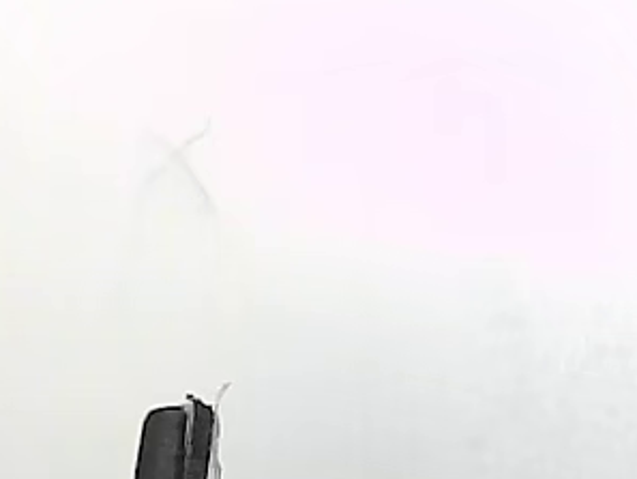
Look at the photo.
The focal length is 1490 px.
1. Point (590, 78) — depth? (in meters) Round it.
0.24 meters.
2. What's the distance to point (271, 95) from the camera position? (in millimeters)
242 millimeters.
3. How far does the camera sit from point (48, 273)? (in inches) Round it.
9 inches.
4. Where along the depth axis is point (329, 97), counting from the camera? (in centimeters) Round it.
24 centimeters.
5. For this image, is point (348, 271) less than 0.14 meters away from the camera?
No.
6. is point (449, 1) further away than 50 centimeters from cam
No.
